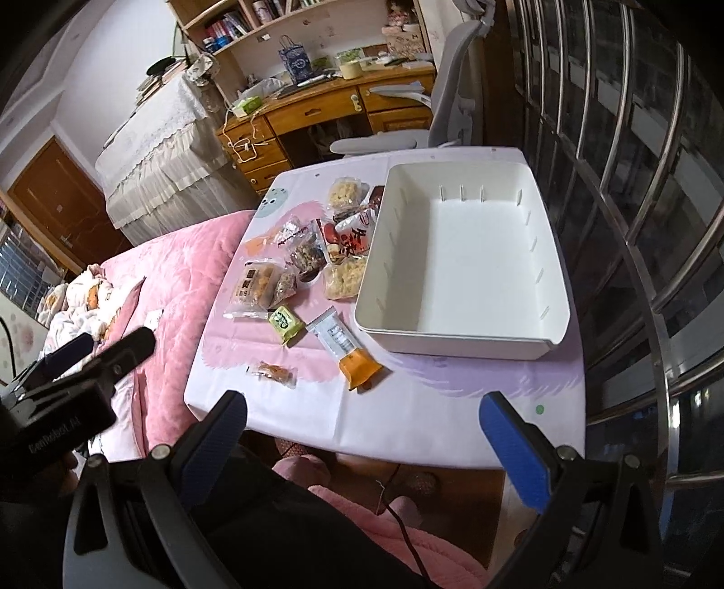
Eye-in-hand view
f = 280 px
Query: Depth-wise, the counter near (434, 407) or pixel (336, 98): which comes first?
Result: The counter near (434, 407), by the look of it.
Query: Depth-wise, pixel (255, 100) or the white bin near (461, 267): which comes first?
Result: The white bin near (461, 267), by the look of it.
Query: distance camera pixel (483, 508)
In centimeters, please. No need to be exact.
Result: The camera is 71 cm from pixel (483, 508).
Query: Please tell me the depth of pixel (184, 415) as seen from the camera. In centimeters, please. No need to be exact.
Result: Around 62 cm.
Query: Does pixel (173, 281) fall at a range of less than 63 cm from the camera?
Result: no
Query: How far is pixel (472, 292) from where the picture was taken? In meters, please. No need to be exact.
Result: Around 0.38 m.
